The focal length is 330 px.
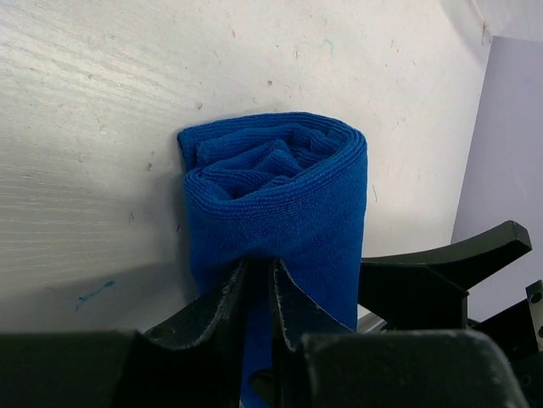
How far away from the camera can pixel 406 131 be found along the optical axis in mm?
360

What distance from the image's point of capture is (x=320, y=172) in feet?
0.435

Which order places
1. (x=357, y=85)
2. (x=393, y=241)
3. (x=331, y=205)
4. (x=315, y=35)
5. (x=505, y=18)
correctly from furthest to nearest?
1. (x=505, y=18)
2. (x=393, y=241)
3. (x=357, y=85)
4. (x=315, y=35)
5. (x=331, y=205)

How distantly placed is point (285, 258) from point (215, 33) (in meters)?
0.105

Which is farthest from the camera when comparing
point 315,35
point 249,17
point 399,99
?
point 399,99

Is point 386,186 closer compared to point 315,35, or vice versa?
point 315,35

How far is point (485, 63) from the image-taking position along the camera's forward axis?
24.52 inches

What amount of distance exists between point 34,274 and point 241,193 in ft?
0.261

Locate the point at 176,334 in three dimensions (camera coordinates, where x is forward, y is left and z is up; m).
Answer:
(0.069, 0.021, -0.027)

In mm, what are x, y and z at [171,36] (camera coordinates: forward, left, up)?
(132, 42, 69)

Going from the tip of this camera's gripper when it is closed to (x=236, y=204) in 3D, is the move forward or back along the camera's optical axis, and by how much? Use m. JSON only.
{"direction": "back", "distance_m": 0.024}

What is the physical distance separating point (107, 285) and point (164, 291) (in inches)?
1.09

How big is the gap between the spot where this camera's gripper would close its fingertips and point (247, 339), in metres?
0.037

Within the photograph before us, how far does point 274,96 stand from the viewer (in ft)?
0.610

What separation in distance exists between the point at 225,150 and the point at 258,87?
4.6 cm

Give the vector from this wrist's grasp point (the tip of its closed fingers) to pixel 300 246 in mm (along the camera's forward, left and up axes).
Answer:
(-5, -18, 7)

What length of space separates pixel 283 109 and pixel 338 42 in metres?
0.075

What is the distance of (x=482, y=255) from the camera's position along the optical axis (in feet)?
0.585

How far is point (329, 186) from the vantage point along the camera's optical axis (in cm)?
13.4

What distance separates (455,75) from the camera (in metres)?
0.472

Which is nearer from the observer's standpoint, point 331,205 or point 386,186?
point 331,205

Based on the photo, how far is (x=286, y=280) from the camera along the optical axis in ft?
0.367

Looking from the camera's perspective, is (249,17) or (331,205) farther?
(249,17)

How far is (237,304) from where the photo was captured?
0.104 meters

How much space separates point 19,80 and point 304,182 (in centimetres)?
9.7

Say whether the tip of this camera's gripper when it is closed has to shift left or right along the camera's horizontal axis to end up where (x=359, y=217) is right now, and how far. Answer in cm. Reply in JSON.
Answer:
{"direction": "right", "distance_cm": 4.6}

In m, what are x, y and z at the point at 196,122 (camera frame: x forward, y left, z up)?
(0.149, 0.036, 0.038)
